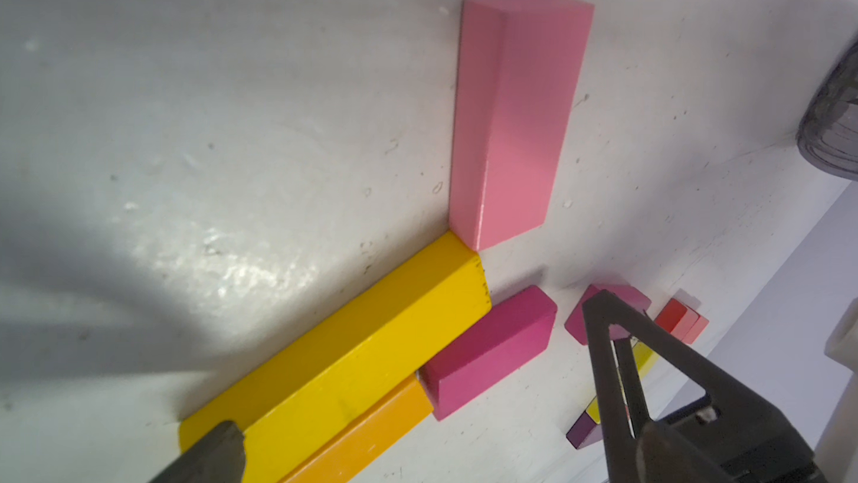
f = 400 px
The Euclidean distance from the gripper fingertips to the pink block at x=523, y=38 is 88 mm.
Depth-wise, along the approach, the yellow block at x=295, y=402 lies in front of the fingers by 10 mm.
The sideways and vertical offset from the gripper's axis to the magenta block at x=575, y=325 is 69 mm right and 55 mm down.
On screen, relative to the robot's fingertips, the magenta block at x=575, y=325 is higher.
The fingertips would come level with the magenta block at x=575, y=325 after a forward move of 102 mm.
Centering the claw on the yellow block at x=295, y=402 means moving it 39 mm left and 2 mm up.
